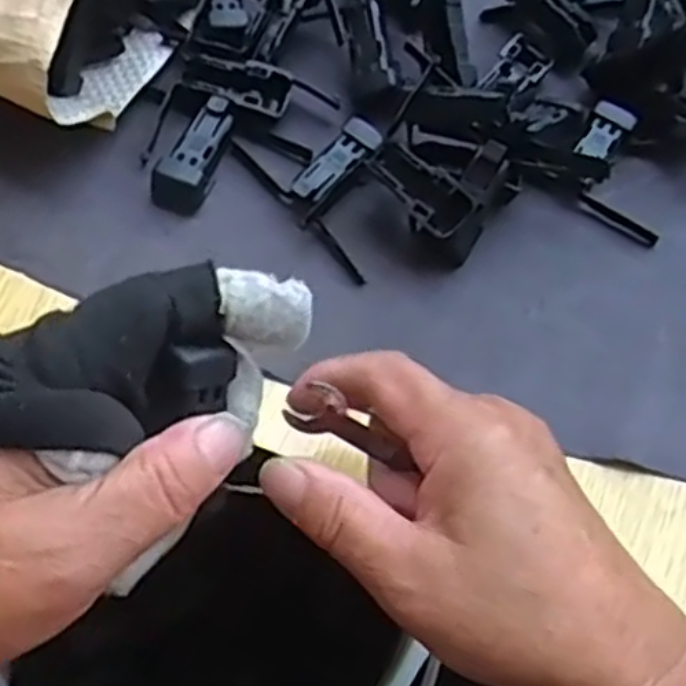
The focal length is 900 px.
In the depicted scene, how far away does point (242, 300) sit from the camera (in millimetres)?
244

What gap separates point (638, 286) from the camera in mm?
370

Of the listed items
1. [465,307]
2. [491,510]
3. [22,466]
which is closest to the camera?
[22,466]

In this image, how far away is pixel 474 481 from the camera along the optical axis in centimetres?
24.7

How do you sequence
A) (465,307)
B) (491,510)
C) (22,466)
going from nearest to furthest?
1. (22,466)
2. (491,510)
3. (465,307)

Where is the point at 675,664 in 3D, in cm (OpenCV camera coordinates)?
(9.1, 8.8, 24.4)

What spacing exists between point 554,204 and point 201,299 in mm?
200

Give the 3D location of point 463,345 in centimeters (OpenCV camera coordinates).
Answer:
(4.7, 0.1, 35.3)

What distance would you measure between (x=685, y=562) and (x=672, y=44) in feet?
0.706

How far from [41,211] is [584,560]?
258mm

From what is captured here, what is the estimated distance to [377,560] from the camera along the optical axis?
0.251 metres

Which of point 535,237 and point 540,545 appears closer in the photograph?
point 540,545

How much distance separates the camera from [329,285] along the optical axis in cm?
36.3

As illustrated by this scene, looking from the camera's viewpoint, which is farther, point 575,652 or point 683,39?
point 683,39

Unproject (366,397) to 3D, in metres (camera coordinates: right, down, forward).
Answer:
(0.007, 0.017, 0.277)

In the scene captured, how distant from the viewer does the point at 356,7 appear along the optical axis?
0.392 m

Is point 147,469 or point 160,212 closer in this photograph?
point 147,469

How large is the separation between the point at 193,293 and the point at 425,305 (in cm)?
14.3

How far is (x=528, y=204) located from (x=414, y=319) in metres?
0.076

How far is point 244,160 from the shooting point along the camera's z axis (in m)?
0.388

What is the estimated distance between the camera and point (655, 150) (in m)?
0.398

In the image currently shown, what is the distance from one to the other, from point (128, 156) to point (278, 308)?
6.61 inches

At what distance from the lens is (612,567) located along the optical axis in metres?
0.248
